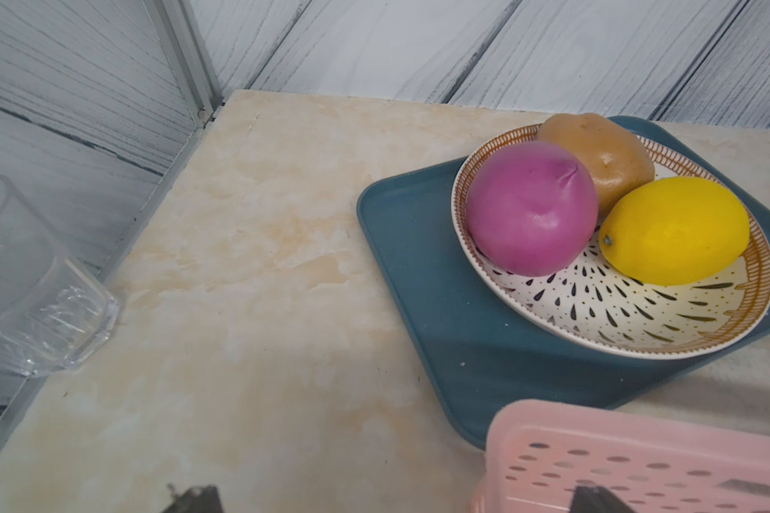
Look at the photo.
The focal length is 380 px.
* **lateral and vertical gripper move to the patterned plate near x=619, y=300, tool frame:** Right by 16 centimetres and down by 4 centimetres.
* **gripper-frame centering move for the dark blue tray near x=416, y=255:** Right by 3 centimetres and down by 3 centimetres.
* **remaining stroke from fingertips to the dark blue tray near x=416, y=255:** 19 centimetres.
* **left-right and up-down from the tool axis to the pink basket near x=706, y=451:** Right by 11 centimetres and down by 2 centimetres.
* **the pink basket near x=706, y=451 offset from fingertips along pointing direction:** 3 centimetres.
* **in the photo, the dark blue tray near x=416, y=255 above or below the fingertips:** Above.
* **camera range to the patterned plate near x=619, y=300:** 25 centimetres.
